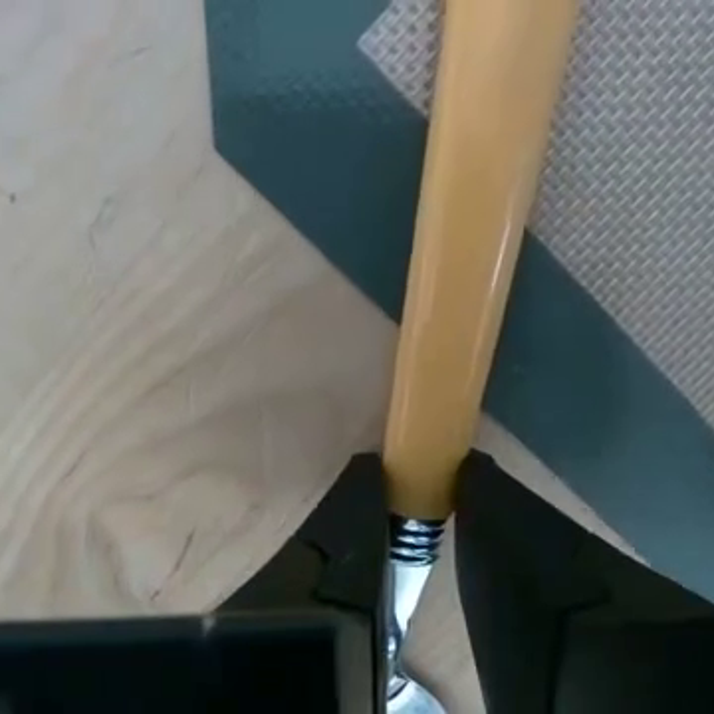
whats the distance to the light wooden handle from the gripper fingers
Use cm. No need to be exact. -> ~7 centimeters
